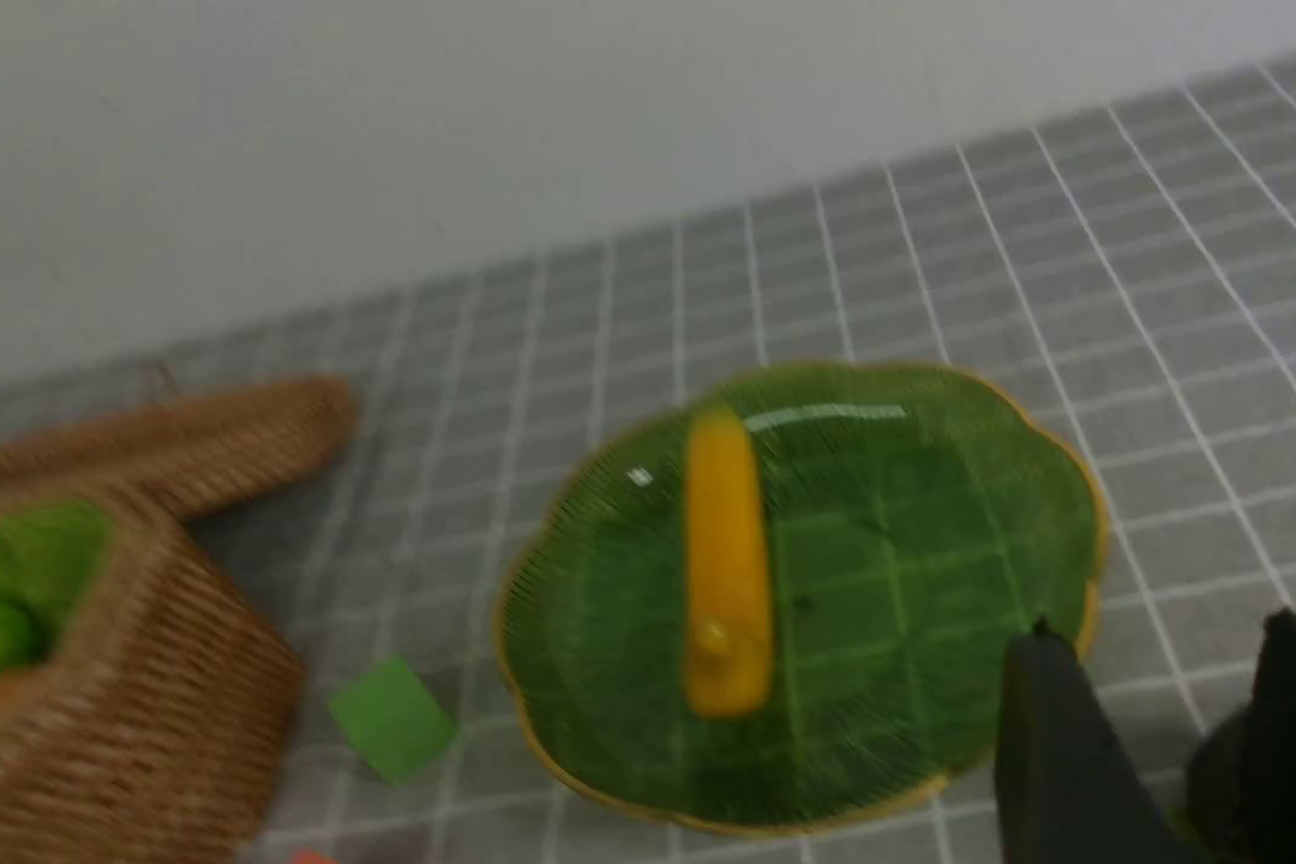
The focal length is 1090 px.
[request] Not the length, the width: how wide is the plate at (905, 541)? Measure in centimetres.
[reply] 24.2 centimetres
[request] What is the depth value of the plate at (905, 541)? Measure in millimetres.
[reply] 483 millimetres
